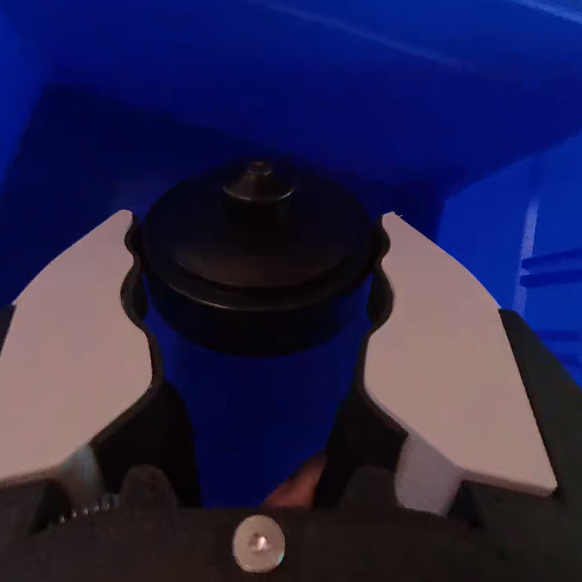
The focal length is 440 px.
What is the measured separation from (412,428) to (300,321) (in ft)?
0.149

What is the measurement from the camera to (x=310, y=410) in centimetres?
18.2

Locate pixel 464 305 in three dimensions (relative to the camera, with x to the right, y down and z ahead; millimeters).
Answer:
(35, 2, 95)

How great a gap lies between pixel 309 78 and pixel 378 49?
26 mm

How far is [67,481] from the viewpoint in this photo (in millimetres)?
63

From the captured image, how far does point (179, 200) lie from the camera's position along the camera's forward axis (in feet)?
0.400

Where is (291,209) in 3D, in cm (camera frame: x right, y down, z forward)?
(0.0, -2.2, 11.6)

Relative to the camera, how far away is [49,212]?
16.8cm

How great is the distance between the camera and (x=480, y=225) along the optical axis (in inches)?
6.84

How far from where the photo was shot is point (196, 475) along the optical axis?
171 millimetres

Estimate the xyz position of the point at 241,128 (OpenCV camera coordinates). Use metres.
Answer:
(-0.021, -0.069, 0.178)

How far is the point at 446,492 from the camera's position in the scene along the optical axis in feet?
0.221

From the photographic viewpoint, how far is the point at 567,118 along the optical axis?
0.439ft

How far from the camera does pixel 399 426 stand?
0.235ft

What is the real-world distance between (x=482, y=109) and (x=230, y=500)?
6.43 inches
